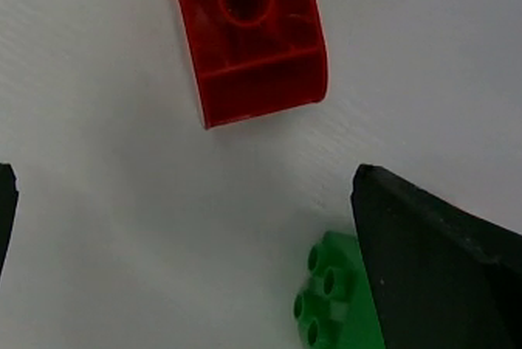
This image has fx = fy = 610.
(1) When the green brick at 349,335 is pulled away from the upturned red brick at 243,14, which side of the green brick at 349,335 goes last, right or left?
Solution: left
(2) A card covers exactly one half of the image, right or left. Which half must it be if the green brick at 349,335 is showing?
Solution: left
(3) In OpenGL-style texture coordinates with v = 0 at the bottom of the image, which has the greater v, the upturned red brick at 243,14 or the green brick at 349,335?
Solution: the upturned red brick
